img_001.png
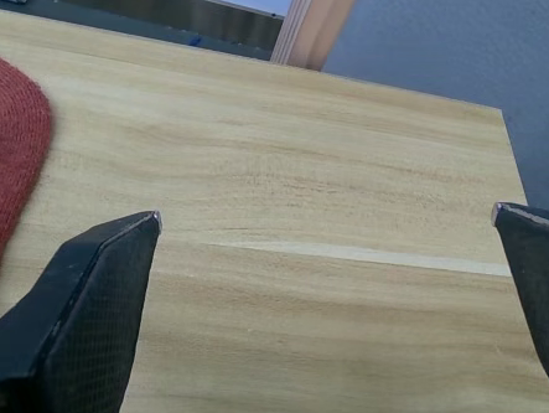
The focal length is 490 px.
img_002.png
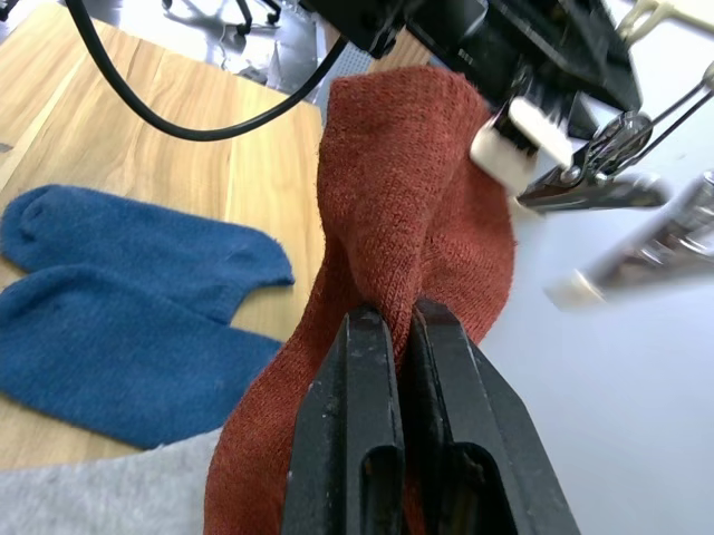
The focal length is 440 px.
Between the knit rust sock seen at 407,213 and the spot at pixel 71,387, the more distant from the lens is the spot at pixel 71,387.
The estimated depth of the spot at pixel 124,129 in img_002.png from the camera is 36.9 centimetres.
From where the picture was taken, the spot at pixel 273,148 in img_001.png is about 22.3 centimetres away.
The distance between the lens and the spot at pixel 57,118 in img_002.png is 34.2 centimetres.
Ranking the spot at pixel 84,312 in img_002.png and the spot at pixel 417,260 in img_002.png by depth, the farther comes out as the spot at pixel 84,312 in img_002.png.
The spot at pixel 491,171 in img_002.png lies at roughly 13.2 centimetres from the camera.
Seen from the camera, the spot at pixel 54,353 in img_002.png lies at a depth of 22.8 centimetres.
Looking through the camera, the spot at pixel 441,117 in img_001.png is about 26.3 centimetres away.
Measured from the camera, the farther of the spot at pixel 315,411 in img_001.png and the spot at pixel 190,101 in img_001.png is the spot at pixel 190,101 in img_001.png.
